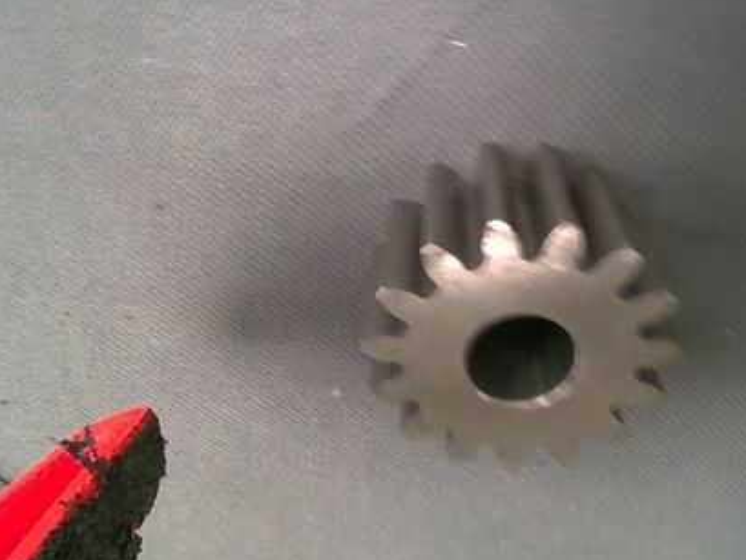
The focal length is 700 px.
the gear span across: 1.6 in
